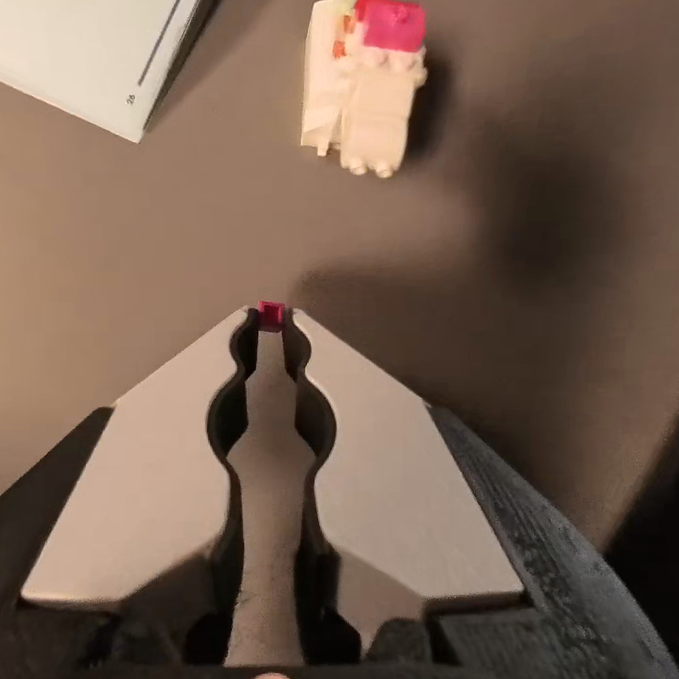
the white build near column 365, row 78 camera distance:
0.148 meters
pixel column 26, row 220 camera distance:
0.173 meters
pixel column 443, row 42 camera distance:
0.232 meters
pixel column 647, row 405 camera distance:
0.218 meters
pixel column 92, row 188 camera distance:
0.181 meters
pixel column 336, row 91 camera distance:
0.188 meters
